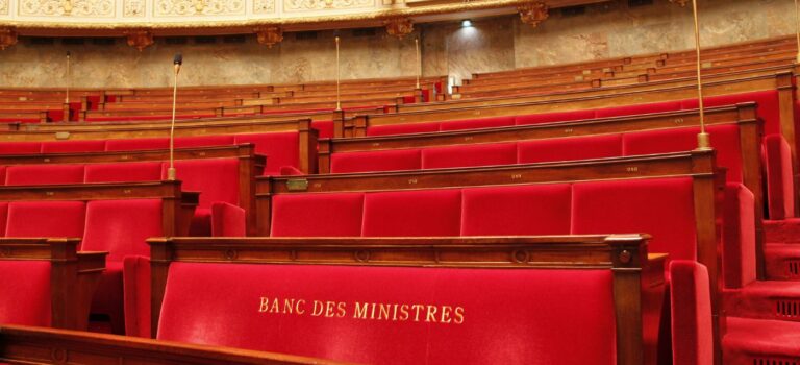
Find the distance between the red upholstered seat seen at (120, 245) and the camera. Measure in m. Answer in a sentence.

From where the picture was taken, the red upholstered seat seen at (120, 245) is about 4.88m away.

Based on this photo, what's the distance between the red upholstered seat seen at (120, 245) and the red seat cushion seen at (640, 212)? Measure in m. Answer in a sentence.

The actual distance between the red upholstered seat seen at (120, 245) and the red seat cushion seen at (640, 212) is close to 2.46m.

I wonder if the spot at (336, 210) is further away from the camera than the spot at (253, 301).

Yes.

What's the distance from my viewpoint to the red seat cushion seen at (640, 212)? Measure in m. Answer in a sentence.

From the lens, the red seat cushion seen at (640, 212) is about 4.05m away.

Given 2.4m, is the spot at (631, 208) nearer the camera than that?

No.

